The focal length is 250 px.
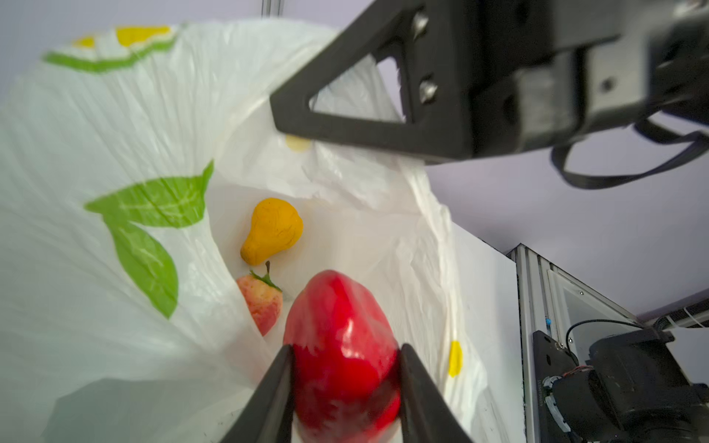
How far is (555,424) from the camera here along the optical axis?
312 millimetres

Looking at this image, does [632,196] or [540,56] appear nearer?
[540,56]

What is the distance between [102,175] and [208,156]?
0.103 feet

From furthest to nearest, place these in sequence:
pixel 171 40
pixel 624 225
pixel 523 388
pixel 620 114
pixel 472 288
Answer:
pixel 624 225 → pixel 472 288 → pixel 523 388 → pixel 171 40 → pixel 620 114

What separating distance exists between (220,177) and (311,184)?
4.0 centimetres

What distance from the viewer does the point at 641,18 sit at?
57mm

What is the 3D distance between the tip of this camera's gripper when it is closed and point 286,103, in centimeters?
10.0

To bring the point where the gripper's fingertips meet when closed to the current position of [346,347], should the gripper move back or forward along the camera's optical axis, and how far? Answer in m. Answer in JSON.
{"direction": "back", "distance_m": 0.024}

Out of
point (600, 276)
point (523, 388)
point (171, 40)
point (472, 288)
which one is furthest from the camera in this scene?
point (600, 276)

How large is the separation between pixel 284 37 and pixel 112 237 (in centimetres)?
9.1

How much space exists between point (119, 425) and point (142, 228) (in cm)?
21.4

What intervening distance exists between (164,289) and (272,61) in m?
0.09

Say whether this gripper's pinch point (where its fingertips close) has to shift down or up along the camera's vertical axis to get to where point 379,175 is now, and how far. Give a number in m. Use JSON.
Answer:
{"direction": "up", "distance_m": 0.069}

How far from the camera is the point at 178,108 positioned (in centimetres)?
8.6

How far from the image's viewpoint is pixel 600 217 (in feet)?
1.55

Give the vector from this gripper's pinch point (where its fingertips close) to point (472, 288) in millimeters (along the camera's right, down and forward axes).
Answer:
(214, 63, 334)

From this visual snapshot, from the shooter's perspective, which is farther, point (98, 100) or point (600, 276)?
point (600, 276)

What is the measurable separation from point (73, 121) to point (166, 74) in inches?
1.17

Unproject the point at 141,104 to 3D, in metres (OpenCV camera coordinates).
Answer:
(-0.068, -0.035, 0.082)

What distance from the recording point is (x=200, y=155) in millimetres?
96

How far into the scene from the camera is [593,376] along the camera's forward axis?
0.30 m

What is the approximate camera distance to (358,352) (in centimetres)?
7.0

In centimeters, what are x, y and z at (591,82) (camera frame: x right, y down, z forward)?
(5.9, -3.1, 6.1)

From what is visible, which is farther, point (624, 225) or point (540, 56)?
point (624, 225)

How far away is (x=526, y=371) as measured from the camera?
364 millimetres

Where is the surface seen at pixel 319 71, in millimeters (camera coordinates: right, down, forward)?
(-11, -55, 100)

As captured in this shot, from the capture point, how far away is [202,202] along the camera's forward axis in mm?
100
